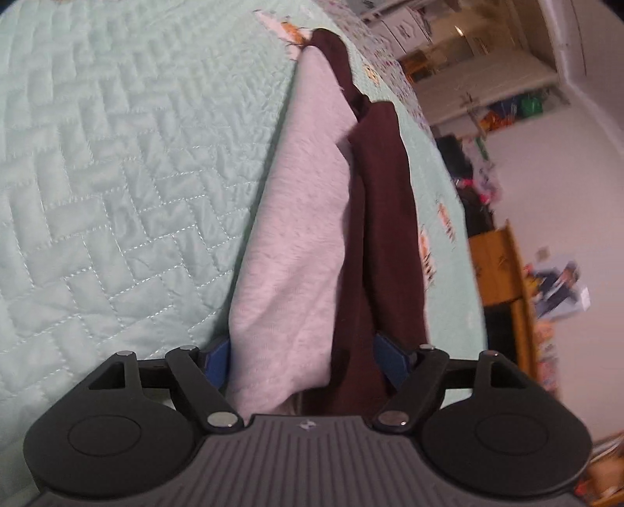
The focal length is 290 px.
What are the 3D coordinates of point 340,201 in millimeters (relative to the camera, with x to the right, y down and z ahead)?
(27, -49, 223)

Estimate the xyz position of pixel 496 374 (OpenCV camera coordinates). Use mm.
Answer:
(61, 35, 74)

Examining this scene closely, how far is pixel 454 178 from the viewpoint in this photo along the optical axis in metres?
1.71

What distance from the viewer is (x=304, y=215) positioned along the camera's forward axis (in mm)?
183

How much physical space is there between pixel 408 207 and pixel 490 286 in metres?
1.32

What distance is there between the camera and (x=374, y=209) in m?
0.24

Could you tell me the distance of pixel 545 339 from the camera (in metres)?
1.32

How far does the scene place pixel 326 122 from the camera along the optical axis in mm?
247

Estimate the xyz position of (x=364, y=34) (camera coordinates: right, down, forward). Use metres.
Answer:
(0.235, -0.920, 0.872)

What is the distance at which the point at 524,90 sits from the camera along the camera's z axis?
5.531 ft

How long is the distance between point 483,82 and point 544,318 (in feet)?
7.21

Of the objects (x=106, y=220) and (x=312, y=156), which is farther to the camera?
(x=312, y=156)

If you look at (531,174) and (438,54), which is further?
(438,54)

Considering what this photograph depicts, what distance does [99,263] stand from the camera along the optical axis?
98mm

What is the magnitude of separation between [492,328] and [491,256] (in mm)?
404

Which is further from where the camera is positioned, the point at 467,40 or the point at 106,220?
the point at 467,40

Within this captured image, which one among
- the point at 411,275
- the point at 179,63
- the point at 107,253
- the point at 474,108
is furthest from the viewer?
the point at 474,108

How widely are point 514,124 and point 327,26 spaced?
2397 millimetres

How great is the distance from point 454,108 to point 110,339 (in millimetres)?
2913

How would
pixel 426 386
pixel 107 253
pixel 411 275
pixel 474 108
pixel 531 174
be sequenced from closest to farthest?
pixel 426 386 → pixel 107 253 → pixel 411 275 → pixel 531 174 → pixel 474 108

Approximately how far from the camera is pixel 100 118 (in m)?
0.11

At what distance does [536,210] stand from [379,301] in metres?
2.17

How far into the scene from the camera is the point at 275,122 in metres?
0.22
